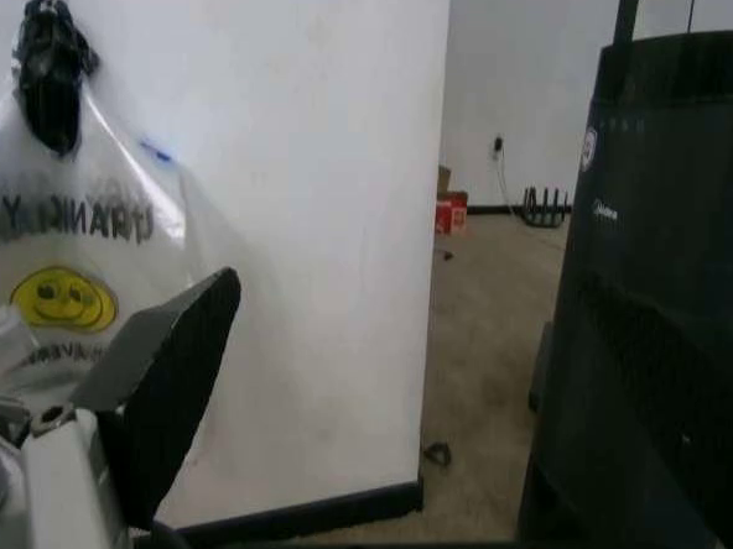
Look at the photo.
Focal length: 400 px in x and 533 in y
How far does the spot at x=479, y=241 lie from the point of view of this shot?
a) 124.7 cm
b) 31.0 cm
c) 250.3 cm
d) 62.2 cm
c
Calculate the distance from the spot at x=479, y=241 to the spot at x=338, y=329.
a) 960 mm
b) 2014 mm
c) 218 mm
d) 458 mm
b
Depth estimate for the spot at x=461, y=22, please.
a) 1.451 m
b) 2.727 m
b
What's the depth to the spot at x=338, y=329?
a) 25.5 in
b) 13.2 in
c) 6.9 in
a
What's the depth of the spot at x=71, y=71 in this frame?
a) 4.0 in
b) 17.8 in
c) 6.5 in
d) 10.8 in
b
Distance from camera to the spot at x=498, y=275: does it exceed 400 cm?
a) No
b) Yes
a
